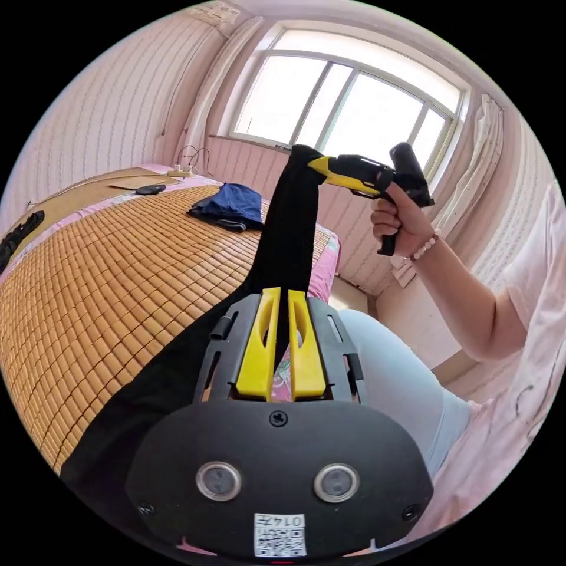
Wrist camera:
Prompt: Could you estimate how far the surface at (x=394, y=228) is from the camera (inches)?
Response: 7.4 in

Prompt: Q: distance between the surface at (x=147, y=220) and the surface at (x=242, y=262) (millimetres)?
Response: 446 mm

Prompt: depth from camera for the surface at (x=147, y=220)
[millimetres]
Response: 480 mm

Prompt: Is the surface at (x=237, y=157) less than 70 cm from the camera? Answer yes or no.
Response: no

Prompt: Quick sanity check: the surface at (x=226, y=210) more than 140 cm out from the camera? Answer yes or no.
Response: no

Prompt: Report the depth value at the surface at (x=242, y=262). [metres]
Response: 0.492 m

